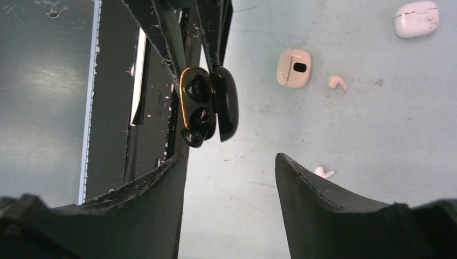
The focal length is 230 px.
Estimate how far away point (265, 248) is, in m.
0.359
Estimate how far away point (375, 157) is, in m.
0.346
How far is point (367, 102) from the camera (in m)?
0.341
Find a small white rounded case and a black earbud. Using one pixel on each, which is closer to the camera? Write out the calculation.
Small white rounded case: pixel (416, 15), depth ≈ 31.0 cm
Black earbud: pixel (197, 88), depth ≈ 15.8 cm
Depths: 15.8 < 31.0
Answer: black earbud
